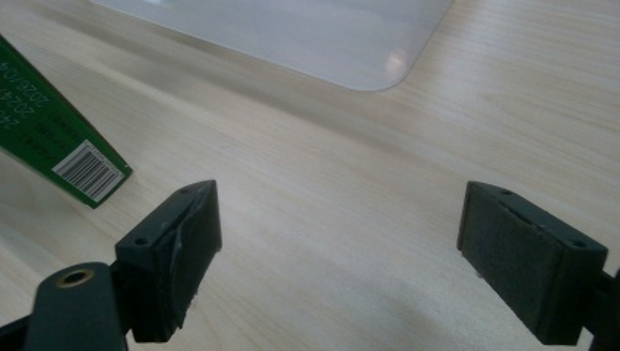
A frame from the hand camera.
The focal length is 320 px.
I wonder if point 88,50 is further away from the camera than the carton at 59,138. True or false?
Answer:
true
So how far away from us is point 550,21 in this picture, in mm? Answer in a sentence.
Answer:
The range from the camera to point 550,21 is 241 mm.
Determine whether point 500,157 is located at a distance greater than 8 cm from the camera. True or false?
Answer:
true
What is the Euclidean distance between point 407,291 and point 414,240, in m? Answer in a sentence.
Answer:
The direct distance between point 407,291 and point 414,240 works out to 0.024 m.
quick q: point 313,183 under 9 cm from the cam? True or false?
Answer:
false
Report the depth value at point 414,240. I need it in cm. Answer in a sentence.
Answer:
The z-distance from the camera to point 414,240 is 14.8 cm.
